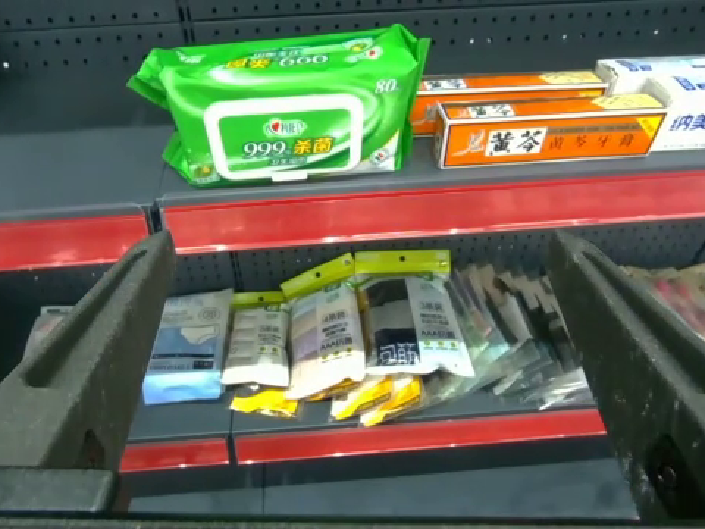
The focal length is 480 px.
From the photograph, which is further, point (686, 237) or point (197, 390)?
point (686, 237)

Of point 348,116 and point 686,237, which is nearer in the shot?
point 348,116

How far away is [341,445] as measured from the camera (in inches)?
27.84

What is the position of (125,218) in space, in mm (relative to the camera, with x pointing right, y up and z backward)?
(-183, 37, -383)

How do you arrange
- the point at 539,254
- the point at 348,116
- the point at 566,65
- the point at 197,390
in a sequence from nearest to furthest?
1. the point at 348,116
2. the point at 566,65
3. the point at 197,390
4. the point at 539,254

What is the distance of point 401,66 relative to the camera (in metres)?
0.340

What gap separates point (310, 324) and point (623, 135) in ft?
1.562

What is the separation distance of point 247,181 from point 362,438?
45.5 cm

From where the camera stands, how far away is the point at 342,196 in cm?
39.8

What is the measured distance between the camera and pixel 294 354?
74.2cm

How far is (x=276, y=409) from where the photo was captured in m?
0.707

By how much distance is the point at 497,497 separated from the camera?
1009 mm

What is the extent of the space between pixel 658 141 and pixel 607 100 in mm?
65

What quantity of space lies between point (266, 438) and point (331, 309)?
209 mm

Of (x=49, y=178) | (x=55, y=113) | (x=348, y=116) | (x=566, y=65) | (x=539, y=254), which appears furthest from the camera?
(x=539, y=254)

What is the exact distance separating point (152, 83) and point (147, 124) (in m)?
0.156

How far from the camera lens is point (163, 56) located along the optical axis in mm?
348

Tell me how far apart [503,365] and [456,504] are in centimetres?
41.5

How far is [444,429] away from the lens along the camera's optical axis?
714 mm

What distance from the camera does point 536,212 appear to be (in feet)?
1.395

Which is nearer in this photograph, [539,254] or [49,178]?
[49,178]

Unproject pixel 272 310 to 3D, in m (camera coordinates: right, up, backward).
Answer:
(-0.131, -0.076, -0.791)

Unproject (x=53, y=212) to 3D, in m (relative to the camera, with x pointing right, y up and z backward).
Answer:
(-0.242, 0.042, -0.379)
